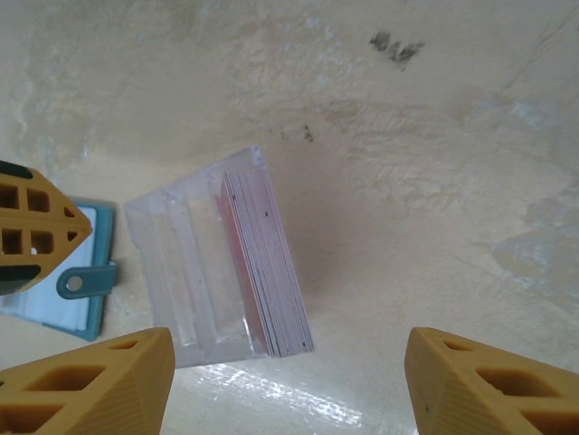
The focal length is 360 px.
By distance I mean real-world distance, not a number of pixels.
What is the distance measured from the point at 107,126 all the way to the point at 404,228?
0.236 meters

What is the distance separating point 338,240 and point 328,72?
0.359 ft

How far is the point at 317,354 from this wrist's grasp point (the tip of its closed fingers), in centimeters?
14.8

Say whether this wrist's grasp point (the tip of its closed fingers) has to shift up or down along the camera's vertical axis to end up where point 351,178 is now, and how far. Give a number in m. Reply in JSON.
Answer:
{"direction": "up", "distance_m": 0.057}

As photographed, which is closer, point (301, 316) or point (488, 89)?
point (301, 316)

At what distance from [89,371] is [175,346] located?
20.0 centimetres

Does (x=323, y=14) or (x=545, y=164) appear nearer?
(x=545, y=164)

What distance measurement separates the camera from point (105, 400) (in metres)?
0.062

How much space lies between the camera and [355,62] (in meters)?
0.227

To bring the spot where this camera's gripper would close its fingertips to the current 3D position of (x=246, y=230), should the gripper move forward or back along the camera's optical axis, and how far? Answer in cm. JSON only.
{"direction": "forward", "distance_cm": 6.6}

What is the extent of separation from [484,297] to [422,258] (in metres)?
0.040

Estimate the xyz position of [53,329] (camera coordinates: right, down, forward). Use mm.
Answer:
(-192, 94, 290)

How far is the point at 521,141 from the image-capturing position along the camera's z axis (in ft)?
0.656

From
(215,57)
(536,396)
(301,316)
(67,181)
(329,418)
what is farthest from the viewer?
(67,181)

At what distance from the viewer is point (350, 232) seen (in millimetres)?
226

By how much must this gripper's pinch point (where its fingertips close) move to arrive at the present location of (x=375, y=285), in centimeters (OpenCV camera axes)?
(5.4, 0.9, 12.7)

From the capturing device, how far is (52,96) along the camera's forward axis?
29.6 centimetres

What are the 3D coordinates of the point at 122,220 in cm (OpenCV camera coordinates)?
(-12.7, 0.4, 27.4)

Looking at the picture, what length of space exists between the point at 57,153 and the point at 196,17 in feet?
0.522

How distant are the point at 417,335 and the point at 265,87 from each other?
7.91 inches

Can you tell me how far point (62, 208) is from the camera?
165mm

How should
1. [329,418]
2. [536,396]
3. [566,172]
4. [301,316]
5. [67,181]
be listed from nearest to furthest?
[536,396], [301,316], [566,172], [329,418], [67,181]

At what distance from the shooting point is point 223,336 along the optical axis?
9.75 inches

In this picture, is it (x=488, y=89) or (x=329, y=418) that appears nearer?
(x=488, y=89)

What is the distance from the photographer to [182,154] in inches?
10.25

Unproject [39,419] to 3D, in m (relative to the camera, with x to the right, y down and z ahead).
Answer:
(-0.042, 0.035, 0.060)

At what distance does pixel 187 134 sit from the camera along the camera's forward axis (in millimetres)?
260
